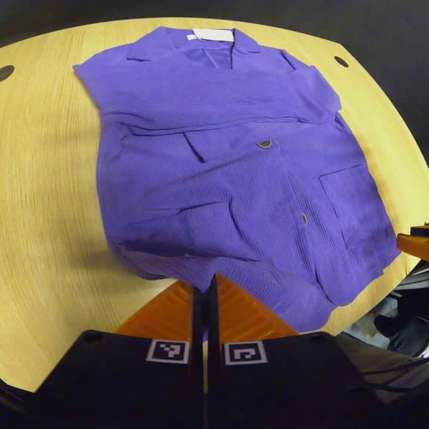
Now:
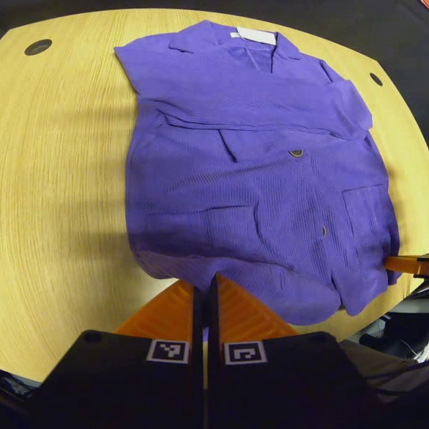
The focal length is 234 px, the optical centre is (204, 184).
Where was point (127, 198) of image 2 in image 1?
[102, 209]
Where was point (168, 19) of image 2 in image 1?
[125, 30]
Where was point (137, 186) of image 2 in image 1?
[111, 197]
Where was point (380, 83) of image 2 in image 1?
[345, 65]
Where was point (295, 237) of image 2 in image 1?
[276, 228]
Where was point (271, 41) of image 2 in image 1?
[229, 38]
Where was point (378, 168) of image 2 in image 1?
[353, 148]
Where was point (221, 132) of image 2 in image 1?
[186, 134]
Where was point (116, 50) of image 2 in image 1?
[75, 68]
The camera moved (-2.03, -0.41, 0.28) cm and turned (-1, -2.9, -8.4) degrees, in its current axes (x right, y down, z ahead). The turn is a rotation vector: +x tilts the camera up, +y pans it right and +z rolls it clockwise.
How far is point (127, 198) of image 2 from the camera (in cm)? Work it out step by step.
In image 1: (102, 209)
Lens distortion: too large to triangulate
Estimated depth ≈ 25.3 cm
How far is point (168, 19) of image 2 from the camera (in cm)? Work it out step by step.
In image 1: (125, 30)
Lens distortion: too large to triangulate
Estimated depth ≈ 39.1 cm
